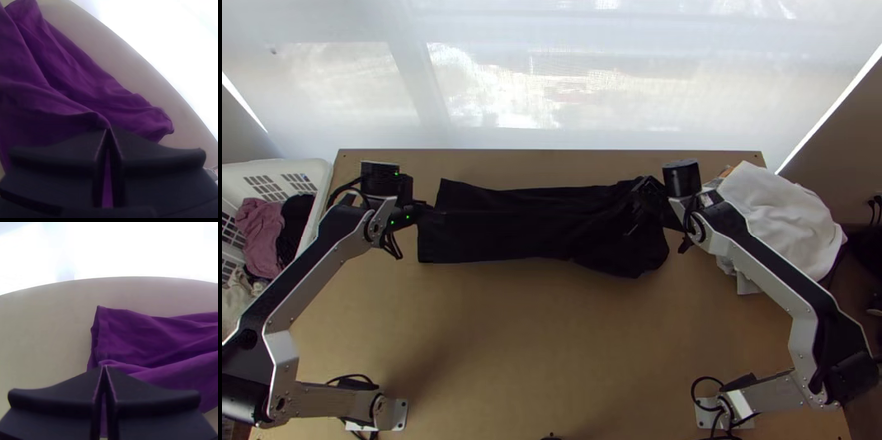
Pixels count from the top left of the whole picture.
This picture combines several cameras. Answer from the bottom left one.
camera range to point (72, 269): 564 mm
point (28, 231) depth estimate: 358 mm
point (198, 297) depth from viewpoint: 335 mm
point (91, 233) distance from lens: 431 mm
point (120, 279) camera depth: 352 mm
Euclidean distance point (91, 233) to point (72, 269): 192 mm
